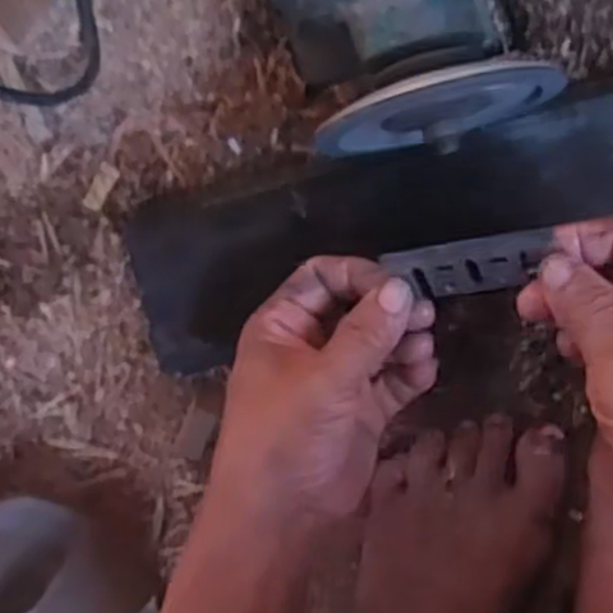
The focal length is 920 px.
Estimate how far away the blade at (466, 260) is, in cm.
41.5
